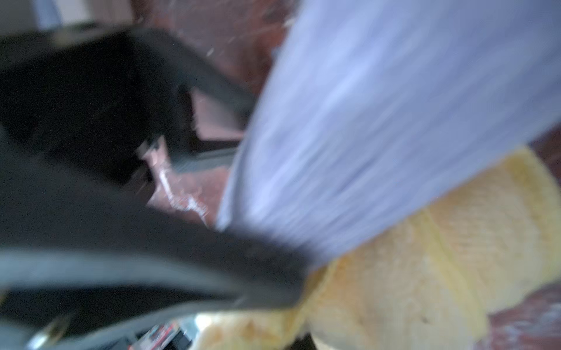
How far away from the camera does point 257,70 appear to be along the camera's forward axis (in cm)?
10.2

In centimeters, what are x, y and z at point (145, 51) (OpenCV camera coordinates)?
(-5.1, -4.6, 7.9)

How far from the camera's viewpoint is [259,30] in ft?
0.31

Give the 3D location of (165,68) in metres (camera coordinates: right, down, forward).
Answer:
(-0.045, -0.041, 0.081)

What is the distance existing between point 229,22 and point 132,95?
0.192 ft

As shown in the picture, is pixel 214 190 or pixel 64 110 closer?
pixel 64 110

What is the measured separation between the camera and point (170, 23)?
12.9 cm

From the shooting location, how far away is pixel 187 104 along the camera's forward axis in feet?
0.32

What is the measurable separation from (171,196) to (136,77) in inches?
7.58

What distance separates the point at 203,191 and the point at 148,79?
12.2 centimetres

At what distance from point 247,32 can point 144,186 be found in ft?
0.29

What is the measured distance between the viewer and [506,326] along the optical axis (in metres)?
0.08

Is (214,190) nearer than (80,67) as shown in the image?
No

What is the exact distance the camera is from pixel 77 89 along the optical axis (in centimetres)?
6.2

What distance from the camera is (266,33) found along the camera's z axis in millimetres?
92

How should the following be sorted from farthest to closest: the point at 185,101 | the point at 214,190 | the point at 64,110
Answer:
the point at 214,190 > the point at 185,101 > the point at 64,110

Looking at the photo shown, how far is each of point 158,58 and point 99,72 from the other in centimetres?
2.1

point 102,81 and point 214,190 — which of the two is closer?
point 102,81

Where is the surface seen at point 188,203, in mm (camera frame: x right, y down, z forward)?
(-99, 29, 228)

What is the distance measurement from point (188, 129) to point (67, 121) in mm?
46

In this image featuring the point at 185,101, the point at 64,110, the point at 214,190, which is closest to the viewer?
the point at 64,110

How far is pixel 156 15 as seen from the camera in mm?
134

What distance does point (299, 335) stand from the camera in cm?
7.1
